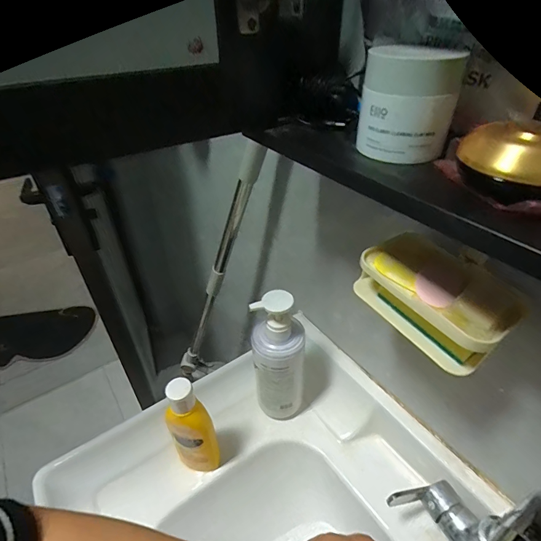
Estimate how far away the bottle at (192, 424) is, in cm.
47.6
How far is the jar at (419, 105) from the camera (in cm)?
28.0
